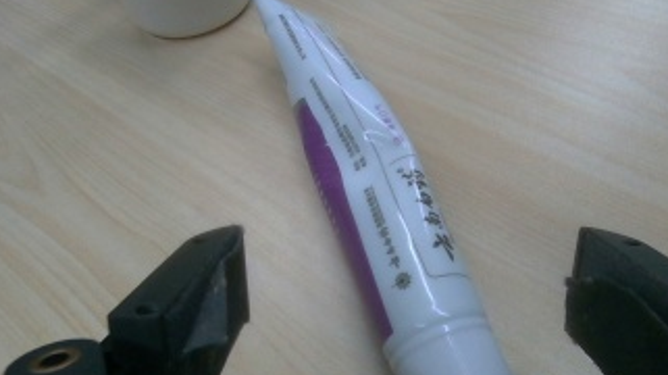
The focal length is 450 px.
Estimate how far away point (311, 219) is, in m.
0.171
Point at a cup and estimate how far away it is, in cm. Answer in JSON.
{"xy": [180, 3], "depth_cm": 22.4}
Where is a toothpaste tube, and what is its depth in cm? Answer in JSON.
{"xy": [452, 373], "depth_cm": 11.1}
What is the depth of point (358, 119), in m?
0.158
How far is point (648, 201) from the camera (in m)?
0.161
